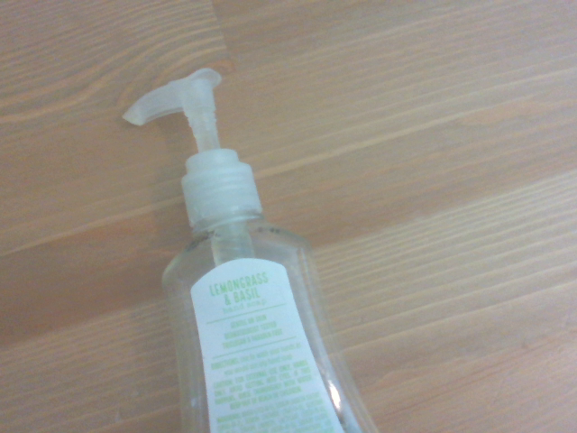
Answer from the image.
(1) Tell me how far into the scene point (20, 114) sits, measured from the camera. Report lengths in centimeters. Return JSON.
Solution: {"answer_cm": 22.7}
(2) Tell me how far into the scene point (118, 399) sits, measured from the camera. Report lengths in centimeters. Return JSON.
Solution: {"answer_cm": 20.9}
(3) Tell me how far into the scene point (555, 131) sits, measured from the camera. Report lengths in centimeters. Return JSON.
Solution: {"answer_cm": 23.1}
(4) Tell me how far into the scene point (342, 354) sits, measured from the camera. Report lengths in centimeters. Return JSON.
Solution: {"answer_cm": 21.3}
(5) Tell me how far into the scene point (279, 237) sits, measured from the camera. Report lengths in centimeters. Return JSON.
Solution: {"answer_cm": 19.1}
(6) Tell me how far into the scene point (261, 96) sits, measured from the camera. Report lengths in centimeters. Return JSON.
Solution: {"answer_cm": 23.1}
